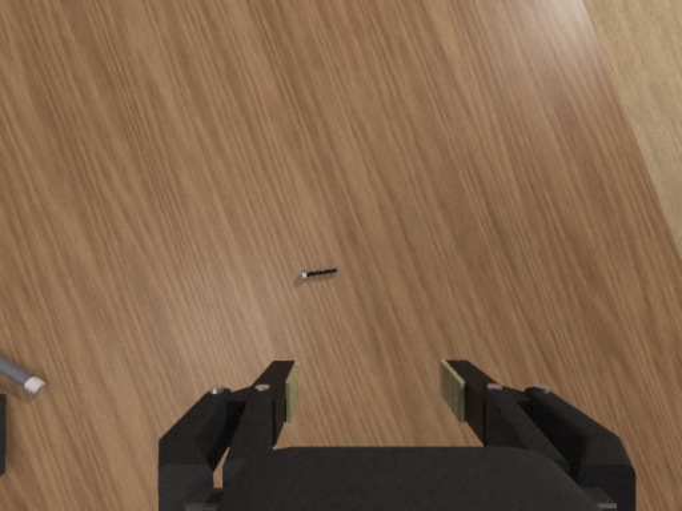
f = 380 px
camera depth of the spot at pixel (668, 238) (inches):
11
the spot at pixel (446, 169) to the bolt at (315, 273) dist (inches):
5
est. distance the spot at pixel (445, 216) to the spot at pixel (661, 346) (inches):
8
spatial distance the spot at pixel (613, 218) to the spot at pixel (388, 116) (inches):
7
estimated depth of the spot at pixel (388, 116) (inches):
11
the bolt at (315, 273) camera depth (inches):
11
distance between the spot at pixel (15, 225) and the spot at pixel (668, 238) (inches):
19
depth of the spot at pixel (613, 218) (inches):
11
